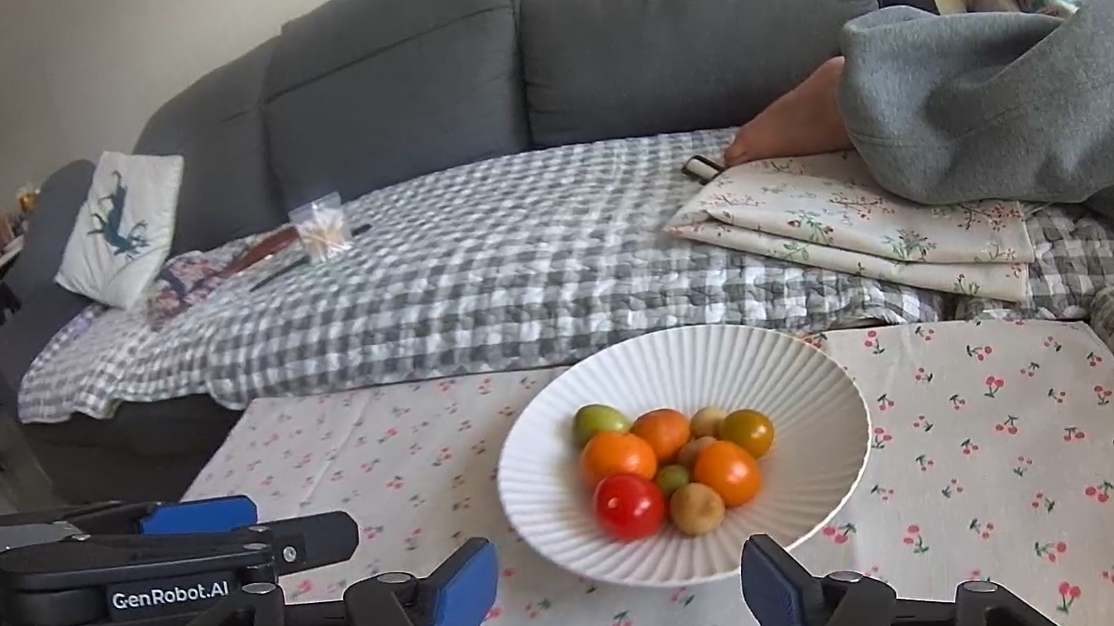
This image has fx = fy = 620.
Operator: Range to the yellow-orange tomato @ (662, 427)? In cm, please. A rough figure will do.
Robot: About 38 centimetres
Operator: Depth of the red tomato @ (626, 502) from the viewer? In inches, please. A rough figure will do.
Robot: About 12 inches
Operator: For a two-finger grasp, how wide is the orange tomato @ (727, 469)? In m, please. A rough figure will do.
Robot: About 0.04 metres
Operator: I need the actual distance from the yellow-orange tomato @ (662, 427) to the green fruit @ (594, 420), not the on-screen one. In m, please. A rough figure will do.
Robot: About 0.04 metres
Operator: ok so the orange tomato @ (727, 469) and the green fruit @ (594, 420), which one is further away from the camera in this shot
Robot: The green fruit
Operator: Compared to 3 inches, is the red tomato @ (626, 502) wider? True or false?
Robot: False
